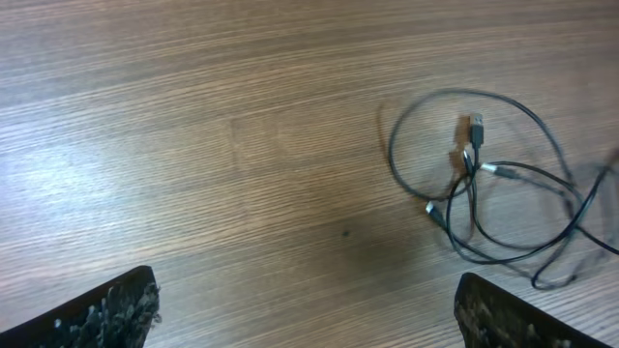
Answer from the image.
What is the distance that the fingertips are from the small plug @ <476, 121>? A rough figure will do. 28 centimetres.
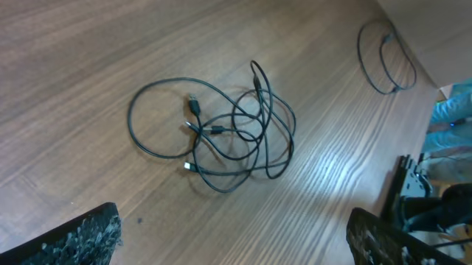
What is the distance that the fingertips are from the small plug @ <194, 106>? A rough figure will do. 26 centimetres.
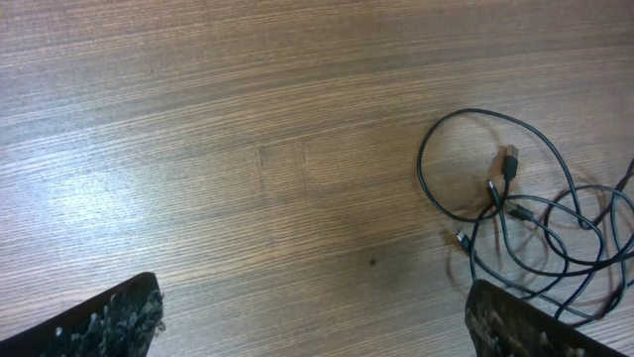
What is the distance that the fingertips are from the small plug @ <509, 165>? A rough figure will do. 28 centimetres.
